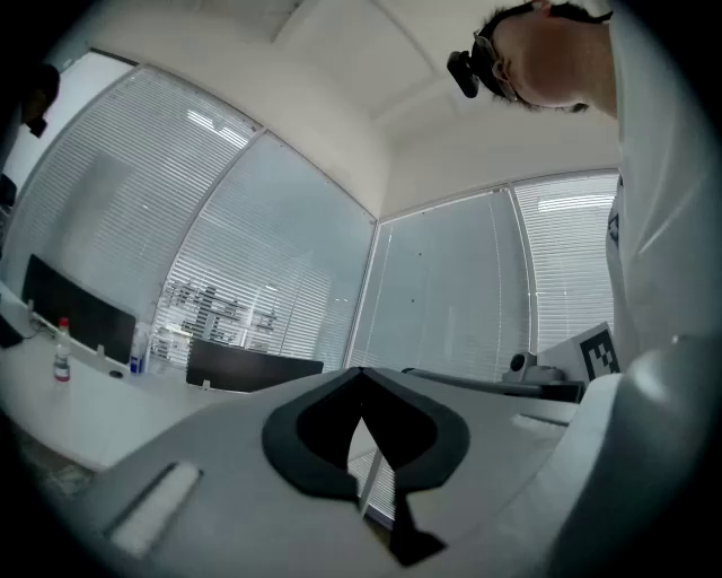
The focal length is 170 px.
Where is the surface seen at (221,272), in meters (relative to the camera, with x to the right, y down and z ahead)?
(-0.693, -0.073, 0.700)

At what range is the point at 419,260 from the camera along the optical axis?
115.1 cm

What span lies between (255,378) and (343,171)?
1612 millimetres

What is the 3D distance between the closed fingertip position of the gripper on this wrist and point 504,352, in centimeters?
89.8

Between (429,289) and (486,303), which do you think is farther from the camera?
(429,289)

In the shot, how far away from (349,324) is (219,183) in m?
1.23

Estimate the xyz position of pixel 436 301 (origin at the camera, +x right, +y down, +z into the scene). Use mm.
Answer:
(445, 88, 976)

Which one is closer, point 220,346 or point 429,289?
point 220,346

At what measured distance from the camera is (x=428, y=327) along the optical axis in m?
0.95

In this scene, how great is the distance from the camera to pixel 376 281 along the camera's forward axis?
1343mm

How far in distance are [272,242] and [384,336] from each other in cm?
92.2

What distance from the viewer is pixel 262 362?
2.613 ft

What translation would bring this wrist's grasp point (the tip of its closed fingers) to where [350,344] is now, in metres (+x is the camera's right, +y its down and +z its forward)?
(-0.100, 0.390, 1.158)

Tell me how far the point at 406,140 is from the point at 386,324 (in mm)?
2336

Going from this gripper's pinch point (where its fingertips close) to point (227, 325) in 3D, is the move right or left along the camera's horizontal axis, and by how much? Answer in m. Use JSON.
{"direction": "left", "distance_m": 0.680}

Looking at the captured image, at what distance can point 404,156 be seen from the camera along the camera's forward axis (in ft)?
5.56

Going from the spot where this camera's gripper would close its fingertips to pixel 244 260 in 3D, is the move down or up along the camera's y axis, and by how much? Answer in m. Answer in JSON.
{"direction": "up", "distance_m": 0.196}

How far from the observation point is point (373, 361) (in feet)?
3.63

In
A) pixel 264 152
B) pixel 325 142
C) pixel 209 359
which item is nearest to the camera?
pixel 209 359

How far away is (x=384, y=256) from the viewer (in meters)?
1.38

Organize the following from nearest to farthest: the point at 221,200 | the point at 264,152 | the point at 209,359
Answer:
the point at 209,359, the point at 221,200, the point at 264,152

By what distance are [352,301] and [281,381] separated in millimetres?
742

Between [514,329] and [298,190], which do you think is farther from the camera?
[298,190]

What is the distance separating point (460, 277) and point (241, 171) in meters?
1.41

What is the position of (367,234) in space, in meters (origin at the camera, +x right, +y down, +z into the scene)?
(0.044, -0.472, 1.469)

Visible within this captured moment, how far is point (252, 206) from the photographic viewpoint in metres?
0.80

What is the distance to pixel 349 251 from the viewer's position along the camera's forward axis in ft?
4.29
